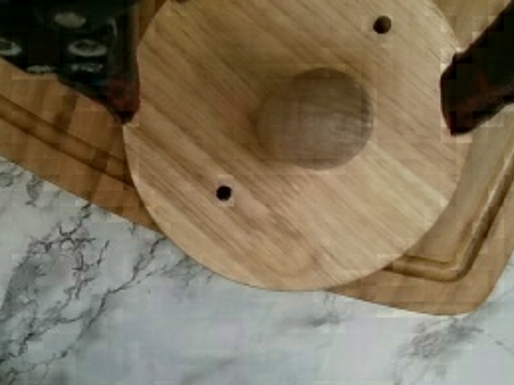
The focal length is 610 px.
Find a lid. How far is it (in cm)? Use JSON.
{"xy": [296, 139], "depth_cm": 18.8}
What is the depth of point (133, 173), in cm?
25.2
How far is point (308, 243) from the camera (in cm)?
25.0
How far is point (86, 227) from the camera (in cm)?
30.6
